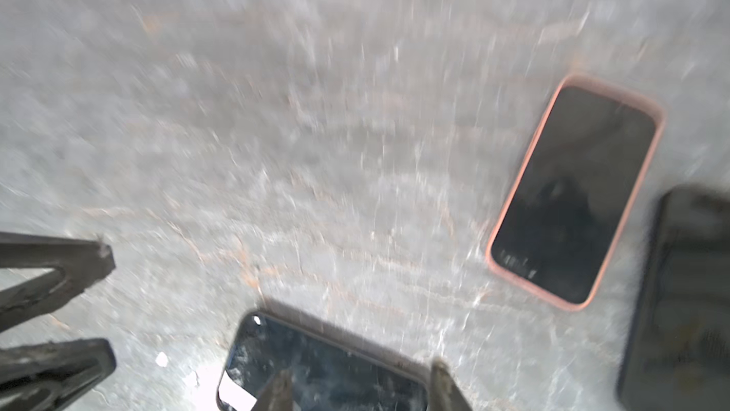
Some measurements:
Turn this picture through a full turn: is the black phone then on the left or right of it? right
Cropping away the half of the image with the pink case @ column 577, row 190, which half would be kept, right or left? left
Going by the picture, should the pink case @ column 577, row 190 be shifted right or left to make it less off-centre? left
